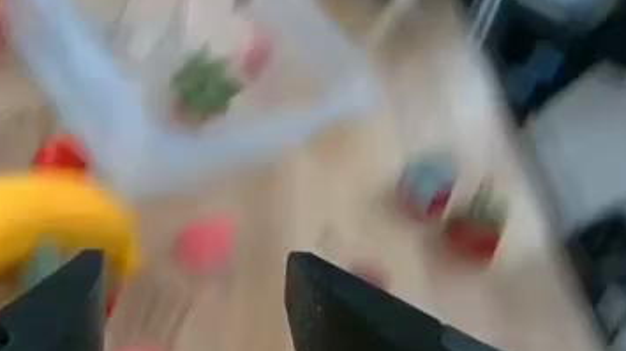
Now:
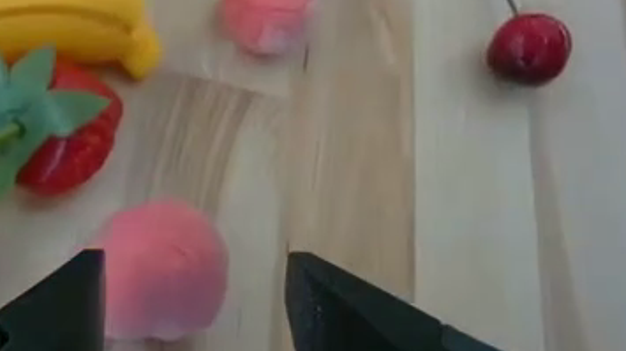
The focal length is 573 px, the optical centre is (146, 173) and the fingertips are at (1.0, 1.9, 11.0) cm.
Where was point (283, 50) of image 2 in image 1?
[213, 275]
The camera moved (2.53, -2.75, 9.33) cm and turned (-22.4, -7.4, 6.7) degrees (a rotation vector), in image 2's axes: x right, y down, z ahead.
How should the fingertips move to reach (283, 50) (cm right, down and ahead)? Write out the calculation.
Same point in image 1: (213, 275)
Lens distortion: small, but the shift is too small to rely on once the turn is undone
Estimated depth ≈ 16.6 cm
Right of the camera = (x - centre x) · depth / focal length = (283 - 146) · 16.6 / 573 = 4.0 cm
Down from the camera = (y - centre y) · depth / focal length = (50 - 173) · 16.6 / 573 = -3.6 cm
Offset = (right, down, depth) - fingertips = (4.0, -3.6, 16.6) - (1.0, 1.9, 11.0) = (3.0, -5.5, 5.6) cm
If I closed now, would that point be between the fingertips? no
